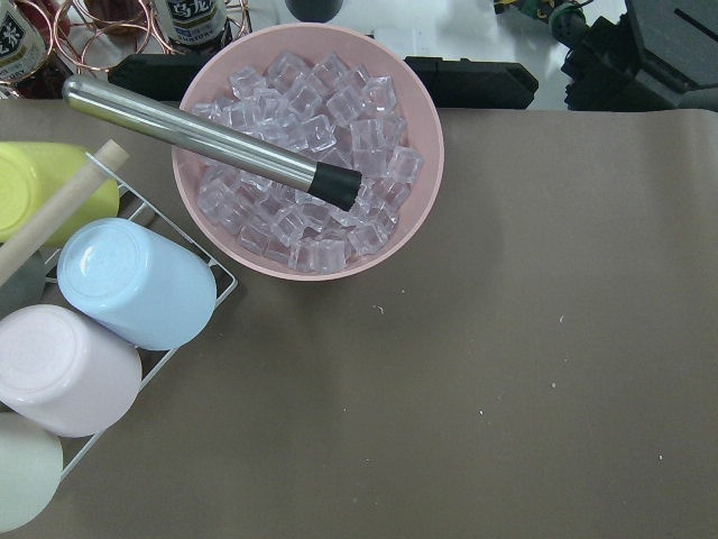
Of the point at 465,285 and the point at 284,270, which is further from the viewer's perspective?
the point at 465,285

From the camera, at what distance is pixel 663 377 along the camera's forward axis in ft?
1.548

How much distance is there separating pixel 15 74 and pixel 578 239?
52.7cm

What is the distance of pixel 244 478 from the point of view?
0.429 metres

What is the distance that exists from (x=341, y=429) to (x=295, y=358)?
0.234 feet

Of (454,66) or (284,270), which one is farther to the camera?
(454,66)

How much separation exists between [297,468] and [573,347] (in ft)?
0.868

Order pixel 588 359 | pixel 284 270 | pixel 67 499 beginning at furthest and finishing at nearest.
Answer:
pixel 588 359 > pixel 67 499 > pixel 284 270

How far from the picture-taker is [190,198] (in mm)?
374

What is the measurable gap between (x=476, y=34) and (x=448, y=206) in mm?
277

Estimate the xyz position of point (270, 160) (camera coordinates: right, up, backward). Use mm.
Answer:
(-63, 80, -370)

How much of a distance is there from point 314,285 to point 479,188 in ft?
0.587

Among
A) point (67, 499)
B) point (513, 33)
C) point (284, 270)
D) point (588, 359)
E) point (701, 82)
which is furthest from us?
point (513, 33)

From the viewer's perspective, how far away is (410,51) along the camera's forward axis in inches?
23.34

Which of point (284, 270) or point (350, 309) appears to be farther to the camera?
point (350, 309)

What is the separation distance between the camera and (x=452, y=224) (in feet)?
1.576

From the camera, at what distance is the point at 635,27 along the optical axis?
50.9 cm

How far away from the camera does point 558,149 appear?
1.641 feet

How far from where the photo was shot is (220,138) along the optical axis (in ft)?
1.177

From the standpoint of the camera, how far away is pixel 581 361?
468 millimetres

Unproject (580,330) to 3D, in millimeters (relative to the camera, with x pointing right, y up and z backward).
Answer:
(200, -53, -473)

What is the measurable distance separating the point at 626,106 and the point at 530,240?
0.195 metres

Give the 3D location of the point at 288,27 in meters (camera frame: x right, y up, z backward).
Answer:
(-0.054, 0.187, -0.398)
